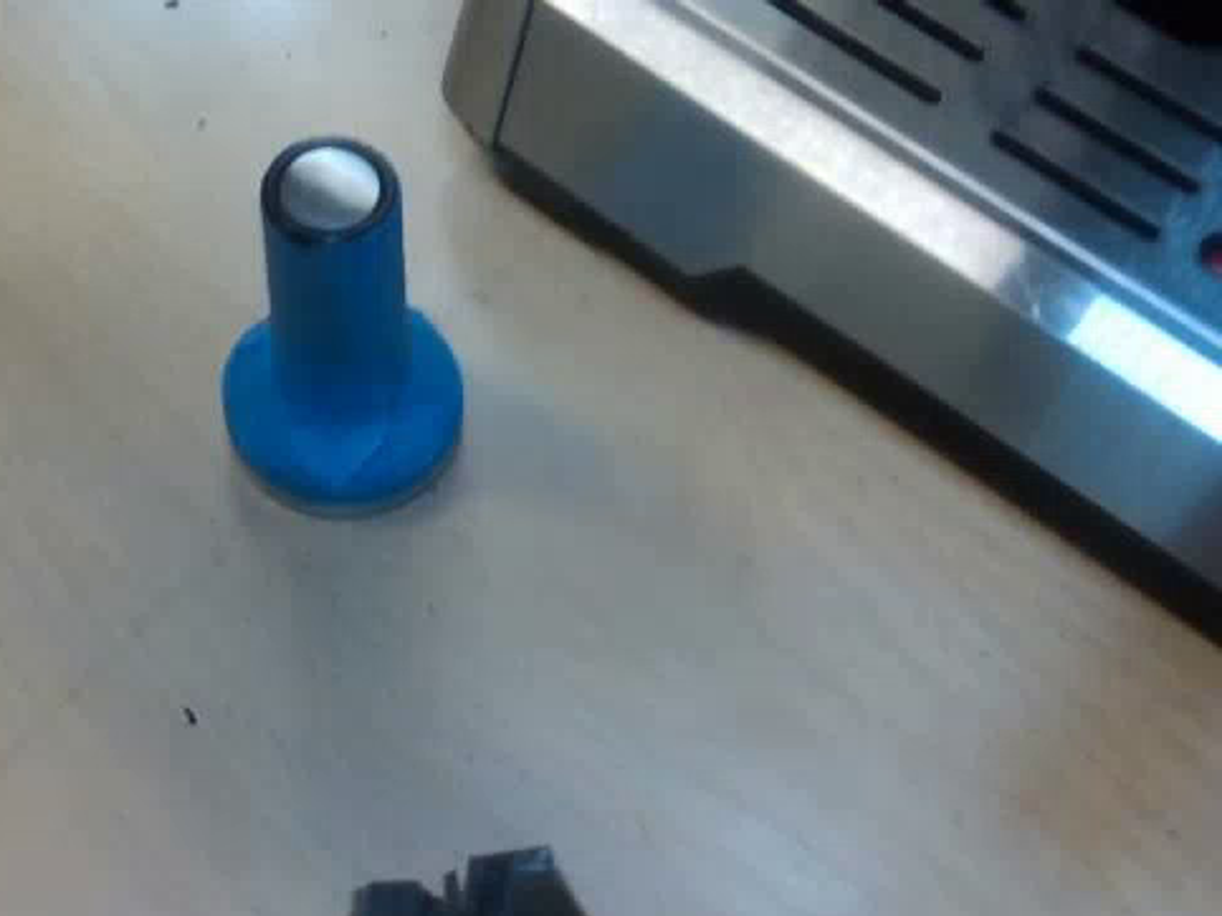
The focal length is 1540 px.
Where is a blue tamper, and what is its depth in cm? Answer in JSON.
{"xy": [342, 390], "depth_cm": 30.0}
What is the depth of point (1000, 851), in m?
0.293
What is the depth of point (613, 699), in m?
0.304
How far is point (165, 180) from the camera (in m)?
0.359
